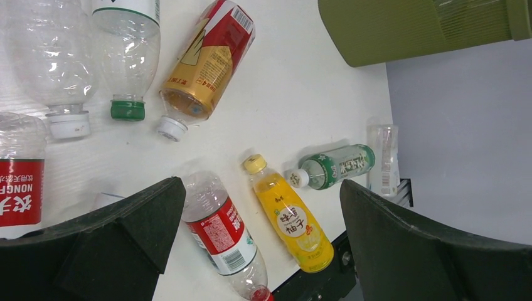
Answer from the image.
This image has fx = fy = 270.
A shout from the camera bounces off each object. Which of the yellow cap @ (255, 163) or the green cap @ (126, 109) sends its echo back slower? The yellow cap
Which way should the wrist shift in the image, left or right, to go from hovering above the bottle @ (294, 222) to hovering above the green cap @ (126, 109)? Left
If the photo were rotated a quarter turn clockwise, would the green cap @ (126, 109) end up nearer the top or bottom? Top
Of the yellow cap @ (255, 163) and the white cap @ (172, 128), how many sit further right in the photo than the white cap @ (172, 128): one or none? One
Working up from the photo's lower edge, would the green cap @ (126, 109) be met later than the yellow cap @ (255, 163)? Yes
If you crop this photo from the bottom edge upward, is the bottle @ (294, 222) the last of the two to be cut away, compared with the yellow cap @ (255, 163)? No
